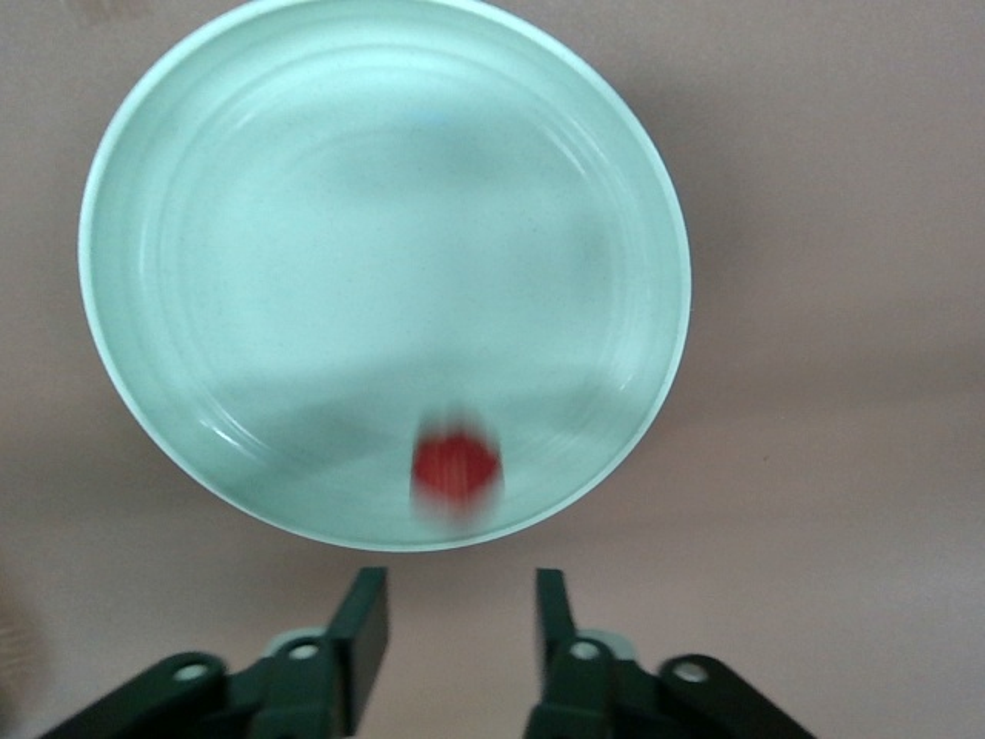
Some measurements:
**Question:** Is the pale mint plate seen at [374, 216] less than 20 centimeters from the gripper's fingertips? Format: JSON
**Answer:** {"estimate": true}

